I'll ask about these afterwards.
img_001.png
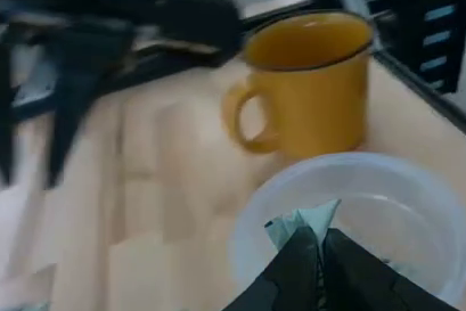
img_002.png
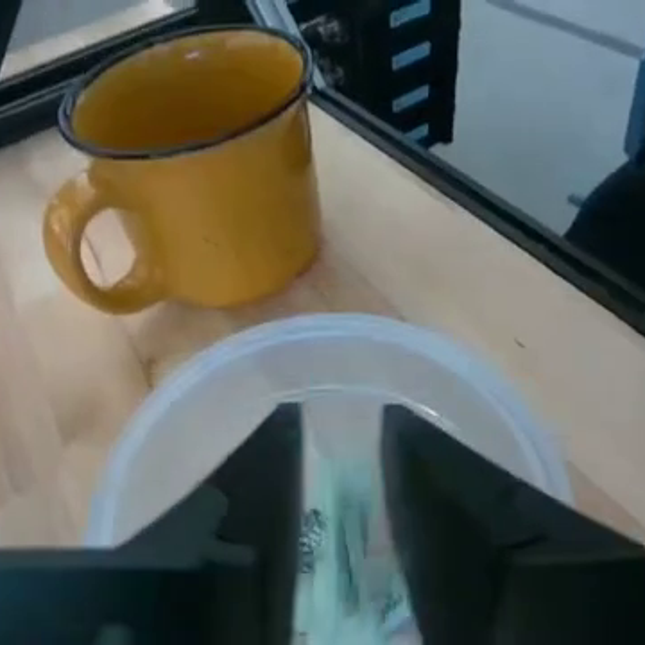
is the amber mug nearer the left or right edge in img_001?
right
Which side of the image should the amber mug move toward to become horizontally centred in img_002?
right
